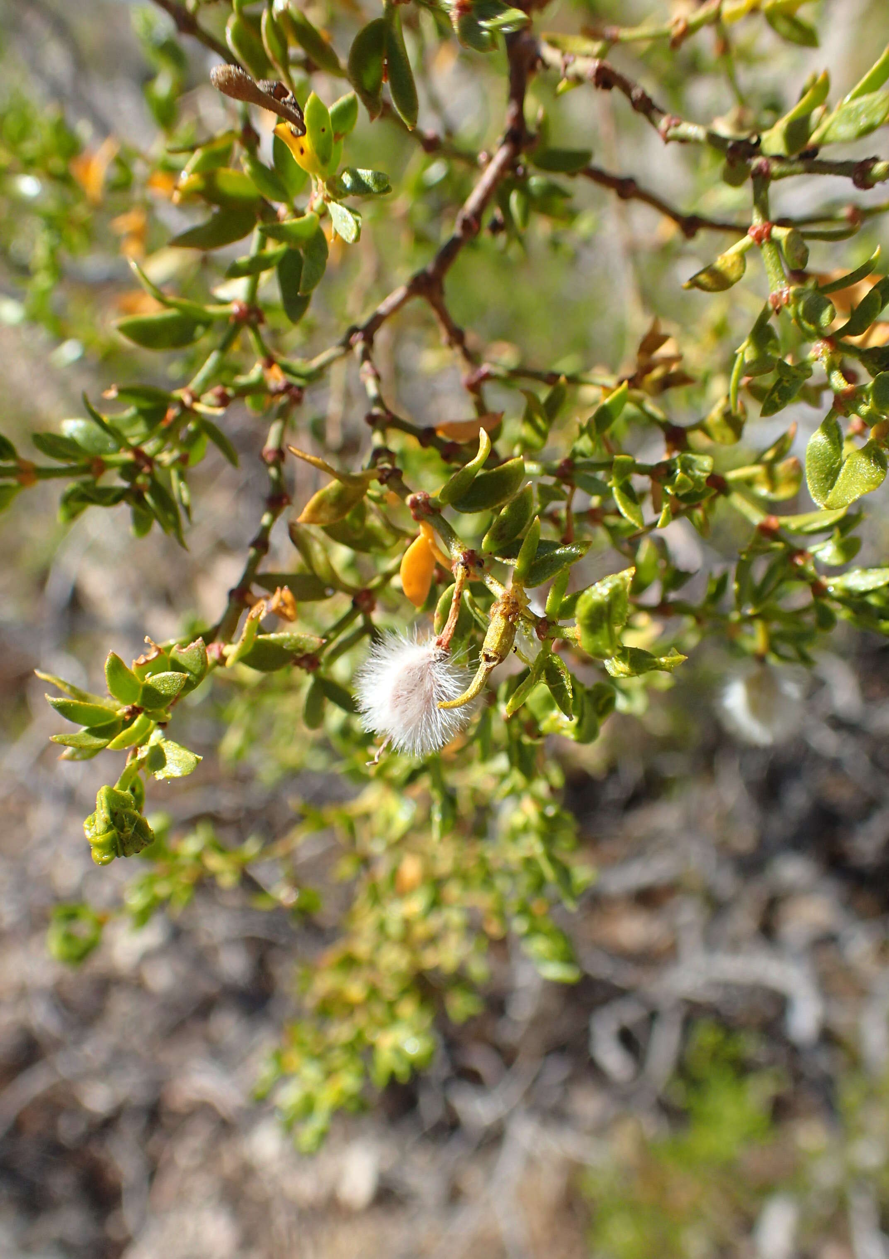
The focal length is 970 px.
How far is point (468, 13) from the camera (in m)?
0.078
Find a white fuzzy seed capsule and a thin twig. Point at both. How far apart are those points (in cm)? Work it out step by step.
White fuzzy seed capsule: pixel (412, 694), depth ≈ 8.6 cm
Thin twig: pixel (659, 203), depth ≈ 11.8 cm
Difference across the image ≈ 6.5 cm
Depth difference = 11.8 - 8.6 = 3.2 cm
Straight-line distance = sqrt(difference across the image^2 + depth difference^2) = sqrt(6.5^2 + 3.2^2) = 7.2 cm
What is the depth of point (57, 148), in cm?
14.0
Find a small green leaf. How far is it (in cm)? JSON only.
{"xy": [369, 64], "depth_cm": 8.0}
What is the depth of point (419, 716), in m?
0.086
